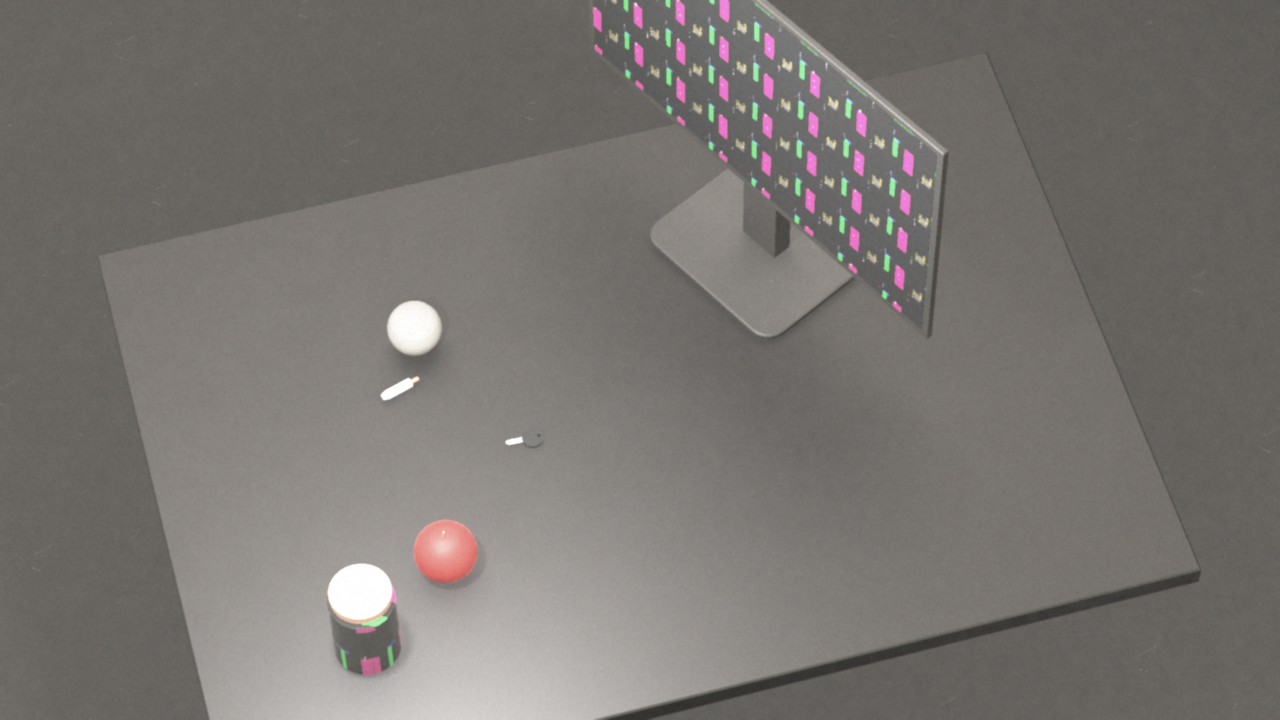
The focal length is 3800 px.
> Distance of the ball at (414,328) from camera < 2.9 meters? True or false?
false
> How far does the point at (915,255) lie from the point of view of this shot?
around 4.23 meters
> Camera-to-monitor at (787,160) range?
around 4.34 meters
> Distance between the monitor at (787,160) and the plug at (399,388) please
around 0.53 meters
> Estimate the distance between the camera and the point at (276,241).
around 4.58 meters
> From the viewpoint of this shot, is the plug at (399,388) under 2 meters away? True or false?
false
